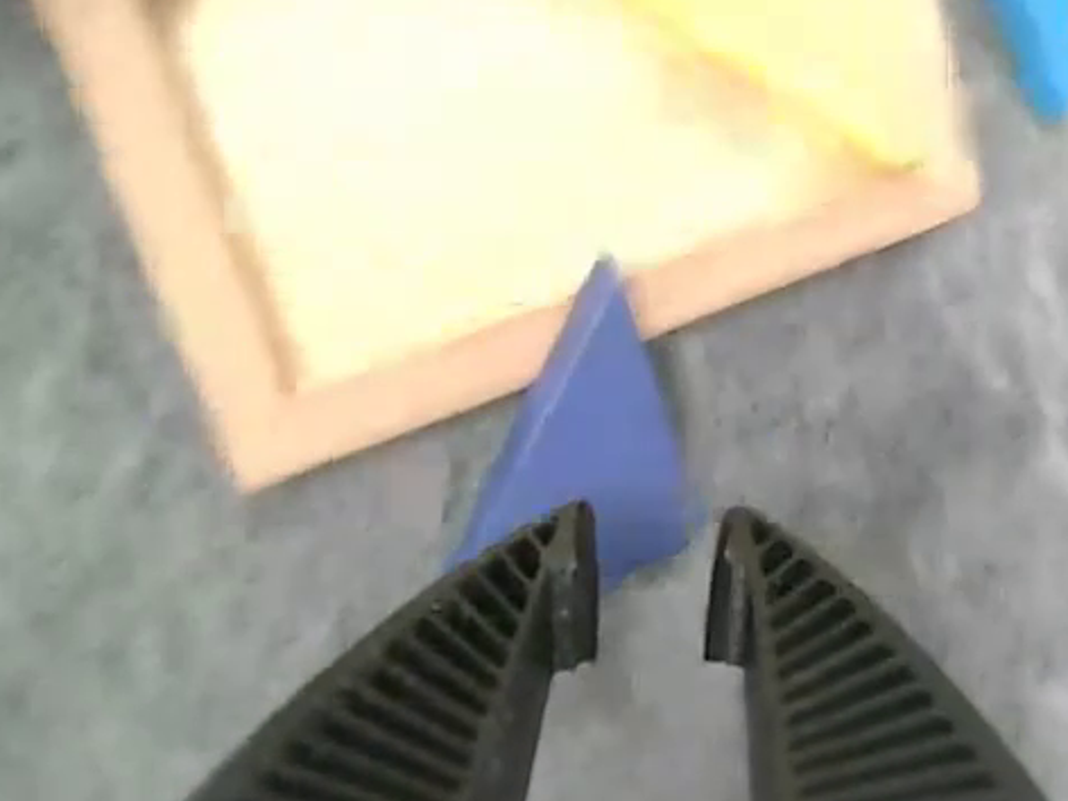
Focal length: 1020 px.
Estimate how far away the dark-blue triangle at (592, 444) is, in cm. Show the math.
True span ≈ 2.8 cm
Endpoints: (519, 410), (686, 489)
Span in pixels = √((686 - 519)² + (489 - 410)²) = 185 px
Depth = focal length × true span / span in pixels = 1020 × 2.8 / 185 = 15.4 cm
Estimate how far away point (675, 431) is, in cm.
16.6
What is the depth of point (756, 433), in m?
0.171
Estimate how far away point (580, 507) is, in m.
0.126
